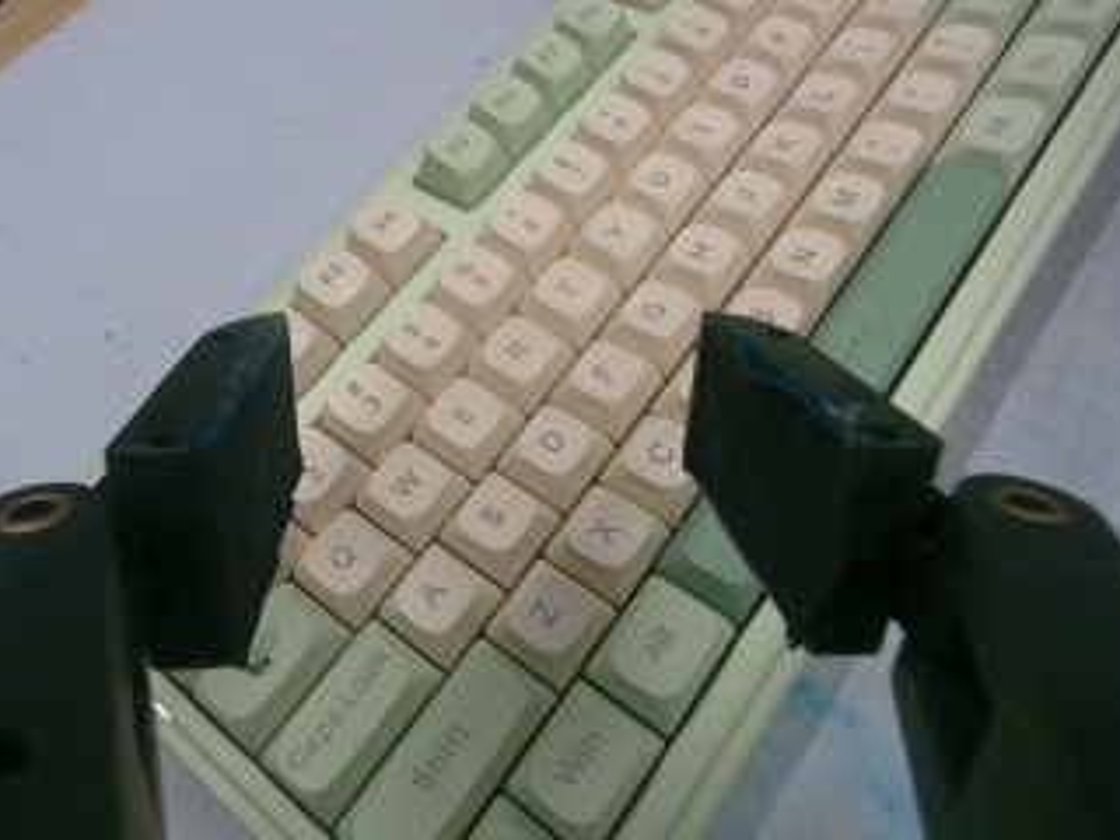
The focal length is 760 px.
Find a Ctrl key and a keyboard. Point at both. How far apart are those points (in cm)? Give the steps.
Ctrl key: at (435, 778), depth ~ 12.5 cm
Keyboard: at (803, 166), depth ~ 17.3 cm
Difference across the image ~ 14.4 cm
Depth difference = 17.3 - 12.5 = 4.8 cm
Distance = sqrt(difference across the image**2 + depth difference**2) = sqrt(14.4**2 + 4.8**2) = 15.2 cm
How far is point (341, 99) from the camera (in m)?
0.269
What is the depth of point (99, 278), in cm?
24.9
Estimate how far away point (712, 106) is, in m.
0.186
